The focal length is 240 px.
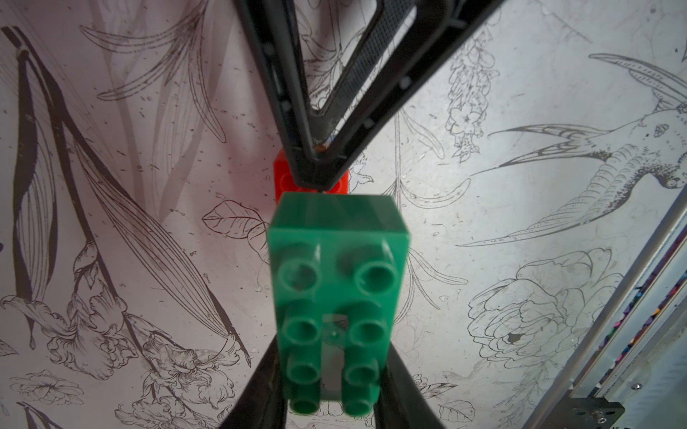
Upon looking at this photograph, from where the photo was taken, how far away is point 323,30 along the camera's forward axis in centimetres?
13.0

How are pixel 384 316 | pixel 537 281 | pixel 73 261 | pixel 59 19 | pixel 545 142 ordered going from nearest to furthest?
pixel 384 316 < pixel 59 19 < pixel 545 142 < pixel 73 261 < pixel 537 281

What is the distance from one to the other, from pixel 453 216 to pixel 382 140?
0.08 meters

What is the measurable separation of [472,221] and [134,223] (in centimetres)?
24.6

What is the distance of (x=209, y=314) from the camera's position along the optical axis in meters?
0.21

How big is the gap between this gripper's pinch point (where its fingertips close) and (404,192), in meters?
0.11

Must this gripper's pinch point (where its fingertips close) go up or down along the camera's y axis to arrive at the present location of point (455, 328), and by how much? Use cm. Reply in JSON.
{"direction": "down", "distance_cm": 5.4}

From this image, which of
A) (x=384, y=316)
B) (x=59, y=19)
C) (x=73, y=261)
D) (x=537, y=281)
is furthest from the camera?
(x=537, y=281)

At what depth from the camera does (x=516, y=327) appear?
0.760 feet

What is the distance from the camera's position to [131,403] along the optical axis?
255 mm

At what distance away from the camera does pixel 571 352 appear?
0.25 meters

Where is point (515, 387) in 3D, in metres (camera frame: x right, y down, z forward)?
(0.207, 0.187, 0.272)

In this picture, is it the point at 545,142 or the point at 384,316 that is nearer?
the point at 384,316

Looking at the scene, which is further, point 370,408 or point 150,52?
point 150,52

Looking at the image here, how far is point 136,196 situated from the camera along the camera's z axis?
163 mm

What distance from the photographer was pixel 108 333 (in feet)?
0.70

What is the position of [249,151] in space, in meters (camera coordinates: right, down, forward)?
(-0.053, -0.036, 0.154)

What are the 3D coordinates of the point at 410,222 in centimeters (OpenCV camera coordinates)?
(5.8, 0.8, 17.9)

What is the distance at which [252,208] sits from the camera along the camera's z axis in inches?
6.68

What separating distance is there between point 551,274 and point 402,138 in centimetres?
17.9

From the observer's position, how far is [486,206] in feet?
0.58

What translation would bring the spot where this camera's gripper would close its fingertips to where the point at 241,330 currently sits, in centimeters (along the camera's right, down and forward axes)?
(-8.2, 5.1, 12.3)

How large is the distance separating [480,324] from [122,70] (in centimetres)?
32.3

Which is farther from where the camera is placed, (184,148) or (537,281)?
(537,281)

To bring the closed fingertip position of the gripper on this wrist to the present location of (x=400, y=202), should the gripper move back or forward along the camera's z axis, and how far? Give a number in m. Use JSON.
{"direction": "forward", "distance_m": 0.077}

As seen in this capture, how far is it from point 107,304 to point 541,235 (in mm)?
355

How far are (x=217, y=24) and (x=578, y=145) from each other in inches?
9.18
